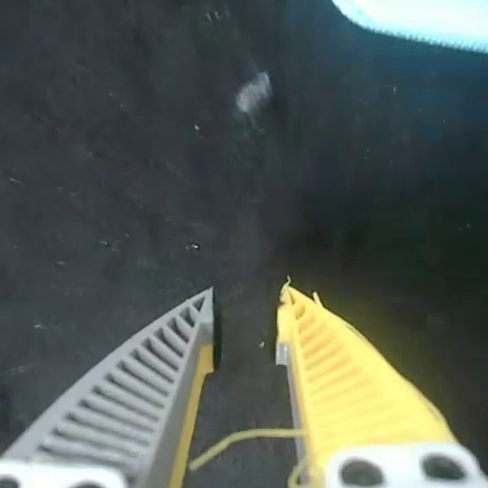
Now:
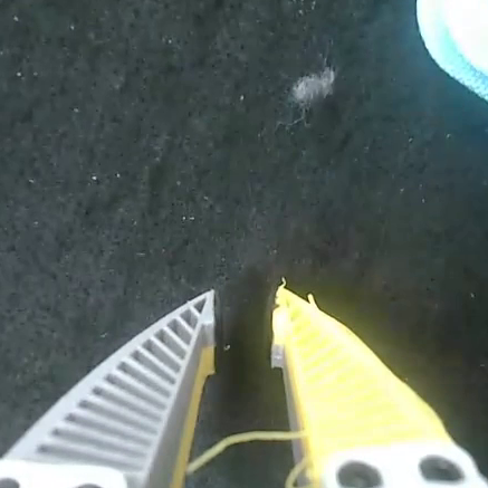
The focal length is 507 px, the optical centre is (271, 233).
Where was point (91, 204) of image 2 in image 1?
[108, 265]
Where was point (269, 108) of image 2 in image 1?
[223, 127]
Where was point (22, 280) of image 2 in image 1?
[81, 344]
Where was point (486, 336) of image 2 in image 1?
out of view
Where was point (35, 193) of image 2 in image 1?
[62, 271]
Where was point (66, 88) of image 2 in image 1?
[51, 174]
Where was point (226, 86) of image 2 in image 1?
[178, 121]
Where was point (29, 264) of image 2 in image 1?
[81, 329]
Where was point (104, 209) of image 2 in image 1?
[120, 265]
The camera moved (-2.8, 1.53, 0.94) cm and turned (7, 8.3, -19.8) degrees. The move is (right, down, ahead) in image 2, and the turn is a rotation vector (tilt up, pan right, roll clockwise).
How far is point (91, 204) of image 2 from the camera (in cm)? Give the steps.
Same point in image 1: (108, 265)
Lens distortion: small
With the camera's turn undone = (108, 265) rotated by (-7, -8.3, 19.8) degrees = (10, 256)
Shift in x = 10 - 91 = -81 px
Pixels from centre = 10 - 271 = -261 px
Depth = (focal length × move right - pixels from centre × move ahead) / shift = (507 × (-2.8) - (-261) × 0.94) / (-81) = (-1419.6 - (-245.34)) / (-81) = -1174.26 / (-81) = 14.5 cm
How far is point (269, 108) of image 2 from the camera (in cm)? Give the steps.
Same point in image 1: (223, 127)
Lens distortion: small
With the camera's turn undone = (223, 127) rotated by (-7, -8.3, 19.8) degrees = (179, 165)
Shift in x = 179 - 269 = -90 px
Pixels from centre = 179 - 271 = -92 px
Depth = (focal length × move right - pixels from centre × move ahead) / shift = (507 × (-2.8) - (-92) × 0.94) / (-90) = (-1419.6 - (-86.48)) / (-90) = -1333.12 / (-90) = 14.8 cm
